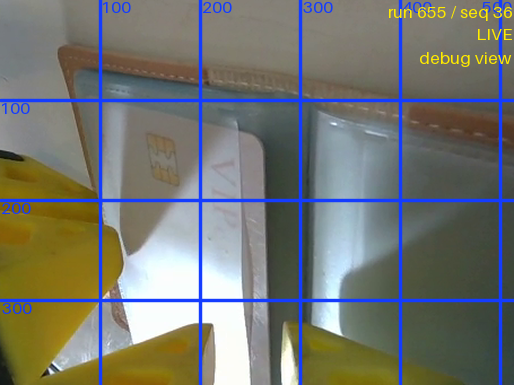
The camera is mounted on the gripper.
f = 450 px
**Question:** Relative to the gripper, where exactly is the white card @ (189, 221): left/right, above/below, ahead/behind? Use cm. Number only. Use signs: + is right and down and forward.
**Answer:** -1.4, -1.9, 1.9

